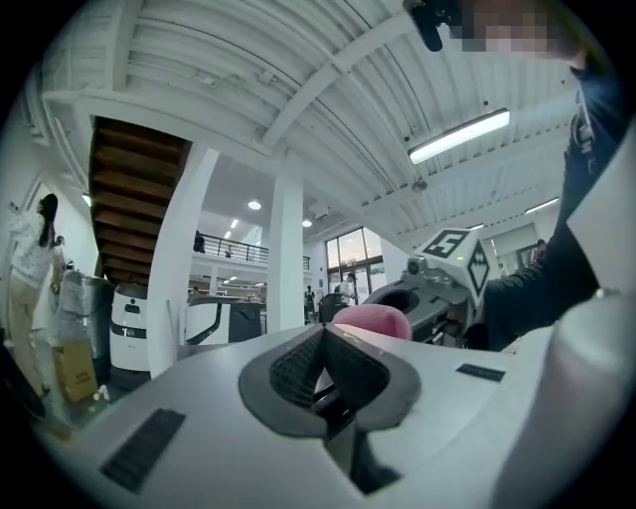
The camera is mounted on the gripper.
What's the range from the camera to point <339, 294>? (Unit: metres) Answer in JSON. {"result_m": 2.267}
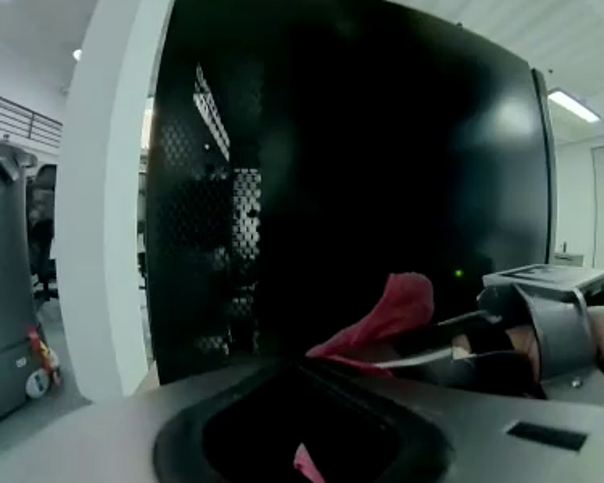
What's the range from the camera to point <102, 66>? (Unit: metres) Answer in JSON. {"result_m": 0.644}
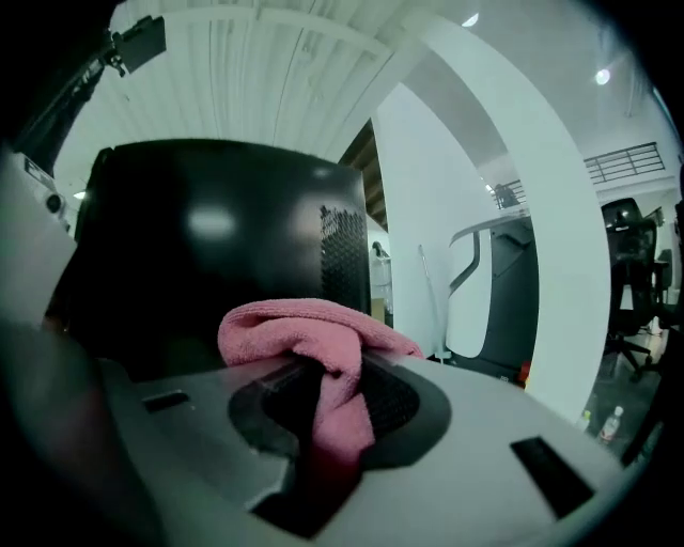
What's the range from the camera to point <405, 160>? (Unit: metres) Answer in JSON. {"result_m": 1.280}
